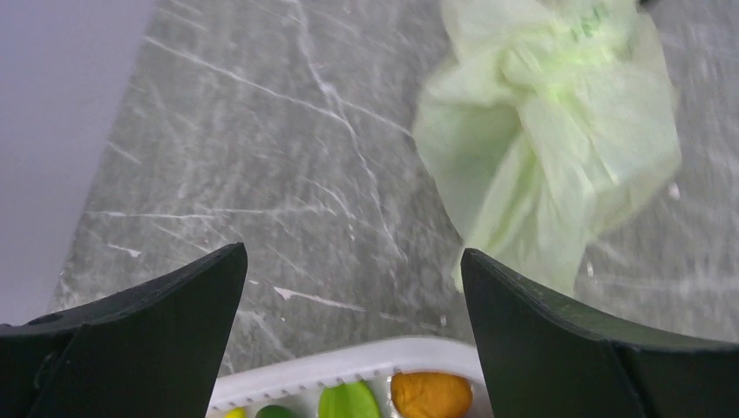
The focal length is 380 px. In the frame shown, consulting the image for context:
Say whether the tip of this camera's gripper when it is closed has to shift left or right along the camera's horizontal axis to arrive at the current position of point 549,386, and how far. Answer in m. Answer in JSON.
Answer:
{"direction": "right", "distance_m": 0.044}

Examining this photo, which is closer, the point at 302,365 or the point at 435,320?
the point at 302,365

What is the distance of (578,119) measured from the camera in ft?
0.67

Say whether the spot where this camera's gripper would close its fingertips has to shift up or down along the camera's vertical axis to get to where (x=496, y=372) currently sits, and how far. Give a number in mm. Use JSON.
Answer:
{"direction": "down", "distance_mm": 30}

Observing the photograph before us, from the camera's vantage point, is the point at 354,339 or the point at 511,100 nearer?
the point at 511,100

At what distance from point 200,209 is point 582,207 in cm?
38.6

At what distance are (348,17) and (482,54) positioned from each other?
26.5cm

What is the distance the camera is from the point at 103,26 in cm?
44.6

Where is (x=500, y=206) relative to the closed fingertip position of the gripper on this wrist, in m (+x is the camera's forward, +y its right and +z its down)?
(0.083, 0.088, -0.020)

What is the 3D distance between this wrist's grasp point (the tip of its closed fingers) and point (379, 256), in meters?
0.23

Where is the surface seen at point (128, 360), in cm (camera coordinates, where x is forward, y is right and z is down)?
(7.8, -5.0, 3.1)

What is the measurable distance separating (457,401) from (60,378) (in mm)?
299

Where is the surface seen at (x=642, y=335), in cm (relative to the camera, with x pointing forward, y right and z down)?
(6.7, 4.9, 2.2)

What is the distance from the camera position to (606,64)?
0.21 metres

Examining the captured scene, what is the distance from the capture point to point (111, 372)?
0.238 ft

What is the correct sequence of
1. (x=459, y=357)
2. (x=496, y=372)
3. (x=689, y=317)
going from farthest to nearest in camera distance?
(x=689, y=317)
(x=459, y=357)
(x=496, y=372)

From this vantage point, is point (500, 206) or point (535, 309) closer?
point (535, 309)

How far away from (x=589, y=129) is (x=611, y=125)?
0.01m

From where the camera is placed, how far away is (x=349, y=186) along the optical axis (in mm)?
403

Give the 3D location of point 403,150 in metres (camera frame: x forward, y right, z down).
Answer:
(0.400, 0.037, -0.065)

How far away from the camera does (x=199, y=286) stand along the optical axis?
109mm

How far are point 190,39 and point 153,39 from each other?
5.6 centimetres

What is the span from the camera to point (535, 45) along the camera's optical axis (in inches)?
8.70

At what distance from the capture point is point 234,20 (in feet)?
1.56

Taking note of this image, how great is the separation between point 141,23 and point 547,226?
0.55 m

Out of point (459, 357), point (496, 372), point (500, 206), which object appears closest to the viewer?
point (496, 372)

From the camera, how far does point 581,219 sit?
0.20 m
